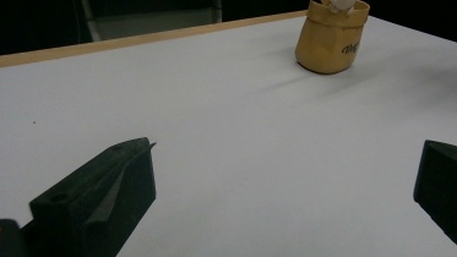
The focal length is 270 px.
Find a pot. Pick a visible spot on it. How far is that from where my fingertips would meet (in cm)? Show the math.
Where the fingertips would meet: at (280, 152), depth ≈ 11.4 cm
Pot: at (331, 37), depth ≈ 31.1 cm
Forward = object depth - fingertip depth = 31.1 - 11.4 = 19.7 cm
Right of the fingertips ≈ 7.7 cm
Down from the fingertips ≈ -12.2 cm
Total distance = √(forward² + right² + down²) = √(19.7² + 7.7² + (-12.2)²) = 24.4 cm
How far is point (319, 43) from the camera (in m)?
0.320
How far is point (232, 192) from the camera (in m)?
0.186
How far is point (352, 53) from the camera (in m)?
0.335
